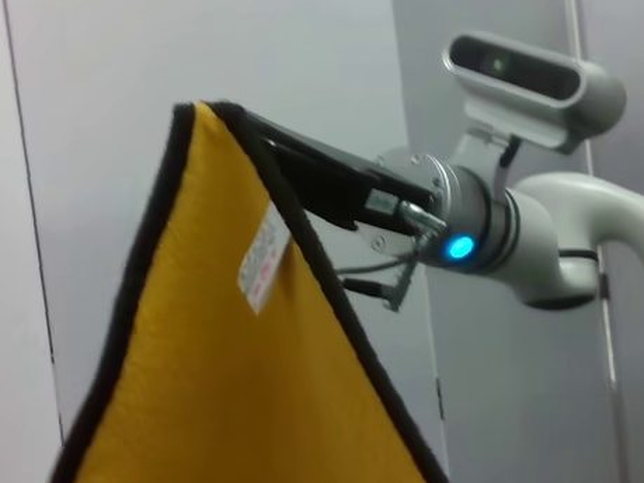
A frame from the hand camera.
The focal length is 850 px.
If you measured straight from the surface at x=522, y=355 to the surface at x=110, y=54 with a ruler, what would you get?
=> approximately 77.3 centimetres
If you measured straight from the surface at x=69, y=319 to the surface at x=306, y=128 with a ruler, what would you get?
=> approximately 30.8 centimetres
If you measured straight from the surface at x=7, y=325 to the surface at x=542, y=417 with a ruler, what would you get?
=> approximately 83.2 centimetres
What's the range from the camera to the surface at x=69, y=319?
=> approximately 86.8 centimetres
The surface at x=110, y=54 is how far from the camera?
=> approximately 85.9 centimetres
What's the distance from my viewpoint to the surface at x=306, y=128?
=> approximately 84.8 centimetres
Is the surface at x=542, y=417 more remote from the camera than the surface at x=7, y=325? True or false?
=> true
